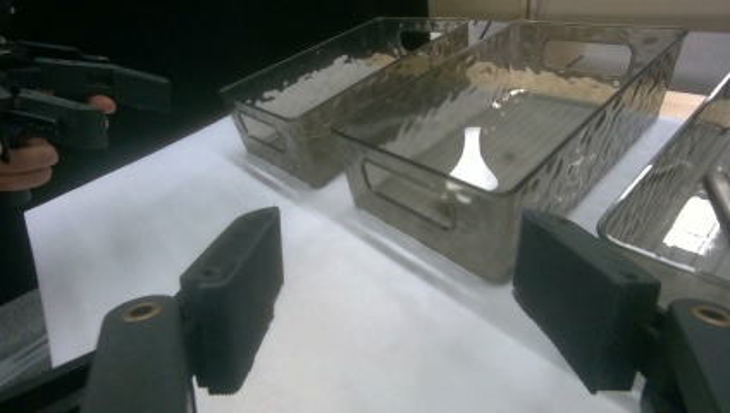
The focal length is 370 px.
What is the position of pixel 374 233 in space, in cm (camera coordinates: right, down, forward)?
(0.9, 2.0, 30.0)

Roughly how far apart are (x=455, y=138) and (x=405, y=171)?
162mm

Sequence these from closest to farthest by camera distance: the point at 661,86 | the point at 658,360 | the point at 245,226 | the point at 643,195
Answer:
the point at 658,360
the point at 245,226
the point at 643,195
the point at 661,86

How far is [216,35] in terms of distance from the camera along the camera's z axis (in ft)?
1.878

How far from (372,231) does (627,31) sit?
286mm

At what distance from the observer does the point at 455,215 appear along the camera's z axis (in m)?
0.226

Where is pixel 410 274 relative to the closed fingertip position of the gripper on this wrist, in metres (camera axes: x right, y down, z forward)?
(0.024, 0.038, 0.149)

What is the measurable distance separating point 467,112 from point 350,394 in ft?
1.001

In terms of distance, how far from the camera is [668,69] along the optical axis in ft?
0.983

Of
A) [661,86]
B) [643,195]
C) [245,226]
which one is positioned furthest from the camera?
[661,86]

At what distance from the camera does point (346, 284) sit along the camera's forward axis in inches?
10.46

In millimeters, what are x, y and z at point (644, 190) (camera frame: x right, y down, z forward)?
(143, -9, 189)

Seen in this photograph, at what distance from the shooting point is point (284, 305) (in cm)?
26.2

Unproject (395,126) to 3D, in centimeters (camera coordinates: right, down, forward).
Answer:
(2.8, -7.3, 33.3)

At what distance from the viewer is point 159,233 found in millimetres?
361

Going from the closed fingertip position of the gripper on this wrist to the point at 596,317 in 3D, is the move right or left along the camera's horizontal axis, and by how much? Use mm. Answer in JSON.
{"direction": "right", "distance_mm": 35}

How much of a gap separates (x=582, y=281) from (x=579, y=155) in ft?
0.639

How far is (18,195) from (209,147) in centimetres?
23.7

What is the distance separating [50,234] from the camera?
39.9 centimetres

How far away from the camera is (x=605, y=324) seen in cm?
6.7

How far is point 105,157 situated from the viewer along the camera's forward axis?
0.522m

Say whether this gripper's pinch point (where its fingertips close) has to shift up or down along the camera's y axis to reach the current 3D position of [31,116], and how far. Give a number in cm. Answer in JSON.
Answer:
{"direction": "up", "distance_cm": 5.8}

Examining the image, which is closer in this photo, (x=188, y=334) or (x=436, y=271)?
(x=188, y=334)

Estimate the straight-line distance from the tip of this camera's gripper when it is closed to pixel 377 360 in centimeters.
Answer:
13.2

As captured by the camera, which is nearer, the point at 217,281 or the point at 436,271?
the point at 217,281

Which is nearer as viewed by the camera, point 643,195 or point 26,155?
point 643,195

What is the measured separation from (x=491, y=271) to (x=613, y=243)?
0.281ft
